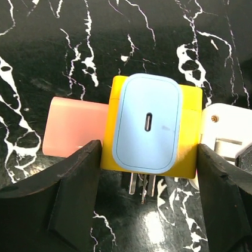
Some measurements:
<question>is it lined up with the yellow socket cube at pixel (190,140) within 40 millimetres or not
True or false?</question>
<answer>True</answer>
